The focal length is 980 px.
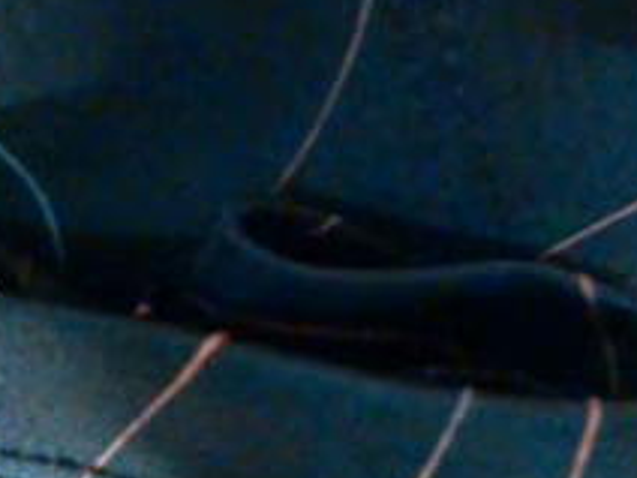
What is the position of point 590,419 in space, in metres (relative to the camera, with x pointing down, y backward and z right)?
(0.013, -0.070, 0.020)

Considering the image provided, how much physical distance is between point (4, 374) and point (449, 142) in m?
0.037

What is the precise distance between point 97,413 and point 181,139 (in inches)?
0.84

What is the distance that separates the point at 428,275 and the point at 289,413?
0.015 meters

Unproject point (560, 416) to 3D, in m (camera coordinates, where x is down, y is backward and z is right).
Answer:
(0.013, -0.069, 0.017)

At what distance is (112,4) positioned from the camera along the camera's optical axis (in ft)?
0.215

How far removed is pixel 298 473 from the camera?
2.89 inches

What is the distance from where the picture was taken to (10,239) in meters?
0.077

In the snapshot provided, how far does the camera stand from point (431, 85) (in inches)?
2.70

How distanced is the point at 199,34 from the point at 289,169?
0.49 inches

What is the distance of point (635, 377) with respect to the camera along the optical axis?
78 millimetres

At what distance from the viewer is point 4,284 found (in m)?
0.075

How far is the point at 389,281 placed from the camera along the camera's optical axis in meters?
0.075

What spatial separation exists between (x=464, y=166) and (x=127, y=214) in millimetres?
26

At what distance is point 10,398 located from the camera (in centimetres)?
7.4

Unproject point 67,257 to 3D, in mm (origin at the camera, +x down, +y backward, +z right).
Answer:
(1, -78, -20)

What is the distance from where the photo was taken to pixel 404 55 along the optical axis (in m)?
0.067

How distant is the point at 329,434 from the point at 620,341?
0.083 feet
